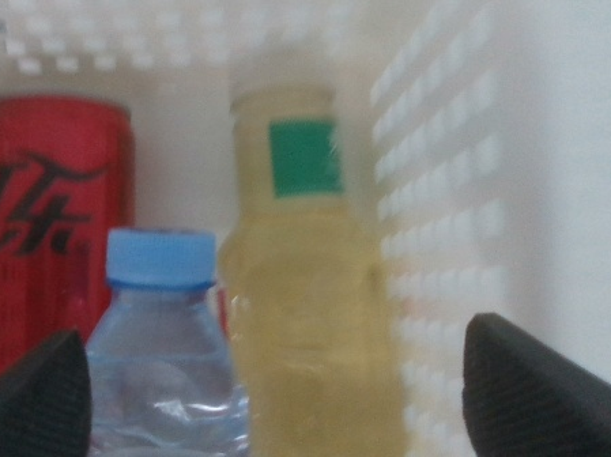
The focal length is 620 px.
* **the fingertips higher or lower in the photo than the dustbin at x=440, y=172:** Lower.
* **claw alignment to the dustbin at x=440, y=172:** Right 2.2 inches / up 0.4 inches.
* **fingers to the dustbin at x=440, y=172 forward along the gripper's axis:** 3.9 inches.
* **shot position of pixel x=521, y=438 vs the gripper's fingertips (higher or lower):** Lower.
